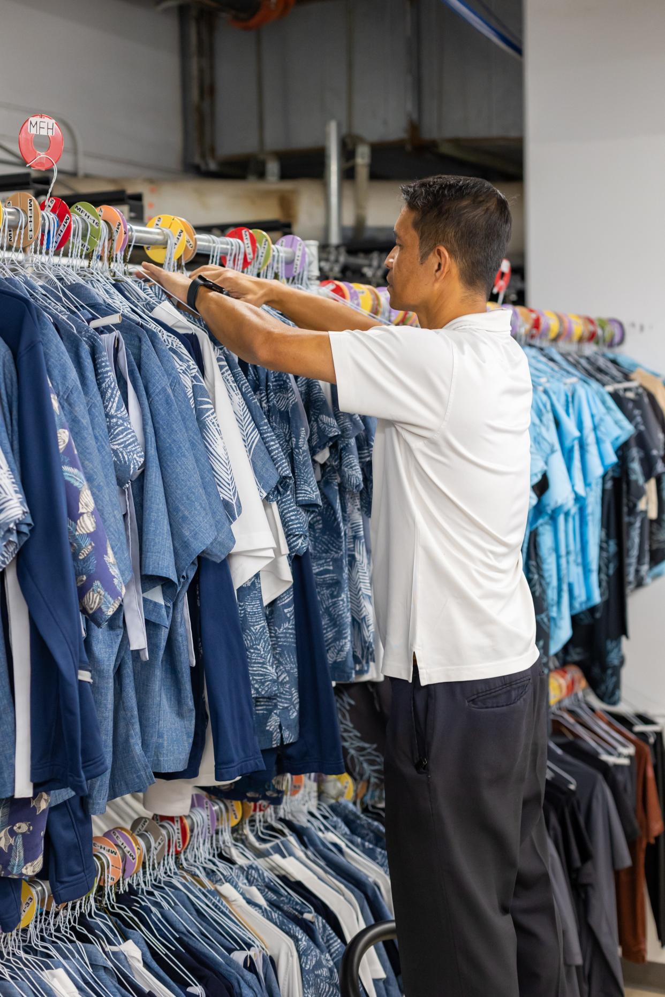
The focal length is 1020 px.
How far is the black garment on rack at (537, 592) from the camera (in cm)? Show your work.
Endpoints: (528, 535), (549, 668)
Actual size ≈ 40.1 cm
Size in pixels = √((549 − 528)² + (668 − 535)²) = 135 px
Depth = focal length × actual size ÷ size in pixels = 1020 × 40.1 ÷ 135 = 303.0 cm
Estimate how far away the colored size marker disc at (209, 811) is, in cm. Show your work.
Endpoints: (192, 798), (216, 827)
Actual size ≈ 9.0 cm
Size in pixels = √((216 − 192)² + (827 − 798)²) = 38 px
Depth = focal length × actual size ÷ size in pixels = 1020 × 9.0 ÷ 38 = 241.6 cm
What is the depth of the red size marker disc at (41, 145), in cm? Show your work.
Endpoints: (41, 114), (41, 170)
Actual size ≈ 9.9 cm
Size in pixels = 170 − 114 = 56 px
Depth = focal length × actual size ÷ size in pixels = 1020 × 9.9 ÷ 56 = 180.3 cm
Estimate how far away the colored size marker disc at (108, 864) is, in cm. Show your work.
Endpoints: (101, 835), (113, 885)
Actual size ≈ 10.7 cm
Size in pixels = √((113 − 101)² + (885 − 835)²) = 51 px
Depth = focal length × actual size ÷ size in pixels = 1020 × 10.7 ÷ 51 = 214.0 cm
